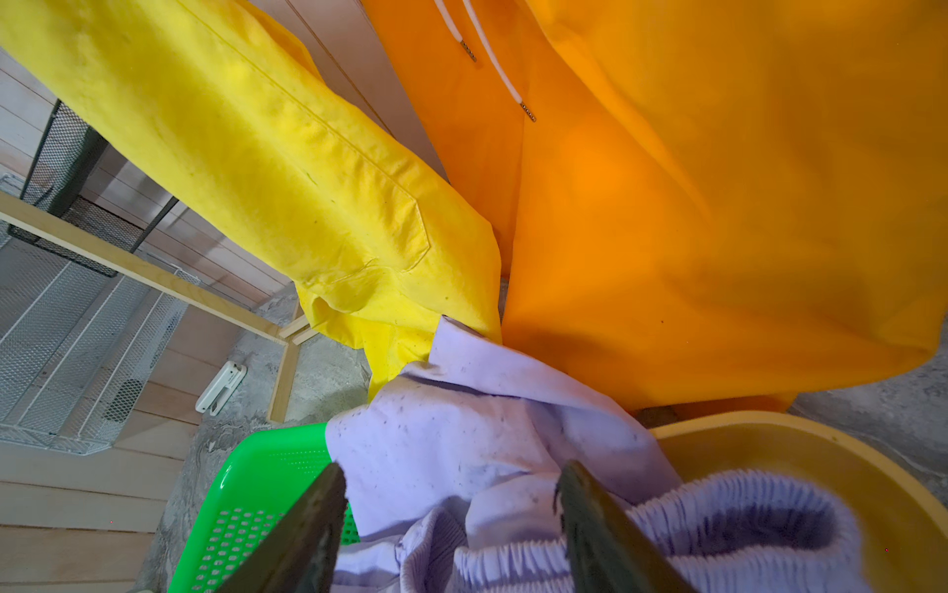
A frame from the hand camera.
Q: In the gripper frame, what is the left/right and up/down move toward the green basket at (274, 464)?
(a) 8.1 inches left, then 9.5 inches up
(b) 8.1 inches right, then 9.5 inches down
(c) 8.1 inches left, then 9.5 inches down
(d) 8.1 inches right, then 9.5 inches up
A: c
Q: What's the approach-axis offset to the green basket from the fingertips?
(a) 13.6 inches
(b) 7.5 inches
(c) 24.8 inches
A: b
